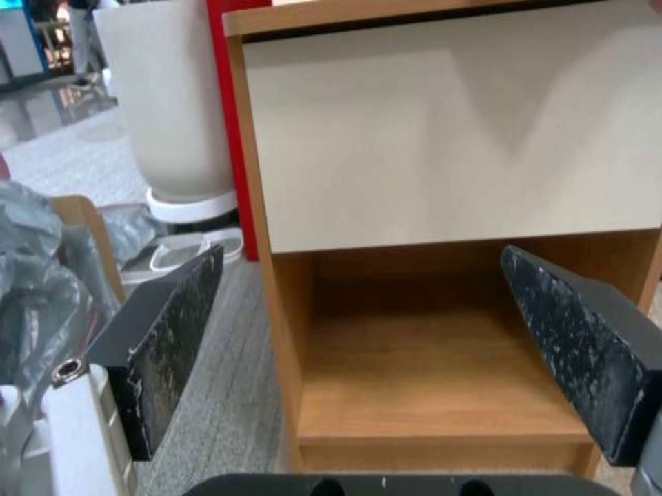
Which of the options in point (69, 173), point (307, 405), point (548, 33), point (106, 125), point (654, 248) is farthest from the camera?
point (106, 125)

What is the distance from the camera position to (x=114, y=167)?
1.64 m

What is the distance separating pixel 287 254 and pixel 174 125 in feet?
2.00

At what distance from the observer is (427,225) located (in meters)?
0.32

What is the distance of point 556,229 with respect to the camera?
305 millimetres

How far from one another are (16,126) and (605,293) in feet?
12.44

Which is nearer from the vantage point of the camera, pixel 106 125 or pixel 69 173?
pixel 69 173

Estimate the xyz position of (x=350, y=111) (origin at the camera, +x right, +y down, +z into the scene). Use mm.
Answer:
(17, -84, 281)

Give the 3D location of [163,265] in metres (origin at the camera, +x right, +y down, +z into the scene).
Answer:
(-0.441, 0.038, 0.886)

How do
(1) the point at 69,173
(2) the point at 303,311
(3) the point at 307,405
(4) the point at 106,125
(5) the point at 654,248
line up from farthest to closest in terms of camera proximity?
1. (4) the point at 106,125
2. (1) the point at 69,173
3. (2) the point at 303,311
4. (3) the point at 307,405
5. (5) the point at 654,248

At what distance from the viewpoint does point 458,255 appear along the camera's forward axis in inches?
25.52

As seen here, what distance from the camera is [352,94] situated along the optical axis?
0.902ft

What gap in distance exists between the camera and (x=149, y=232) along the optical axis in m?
0.95

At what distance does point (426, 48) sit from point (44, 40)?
6.17 m

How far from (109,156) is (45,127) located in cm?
133.5

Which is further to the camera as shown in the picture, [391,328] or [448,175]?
[391,328]

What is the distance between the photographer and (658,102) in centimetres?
25.9

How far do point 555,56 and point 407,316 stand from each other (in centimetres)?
37.7

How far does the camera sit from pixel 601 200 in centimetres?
29.2

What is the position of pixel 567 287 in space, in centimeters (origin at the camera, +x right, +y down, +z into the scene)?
(6.3, 0.8, 8.8)

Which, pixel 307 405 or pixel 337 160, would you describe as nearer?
pixel 337 160

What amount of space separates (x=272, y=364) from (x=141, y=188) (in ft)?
3.53

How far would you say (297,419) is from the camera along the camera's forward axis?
0.43m
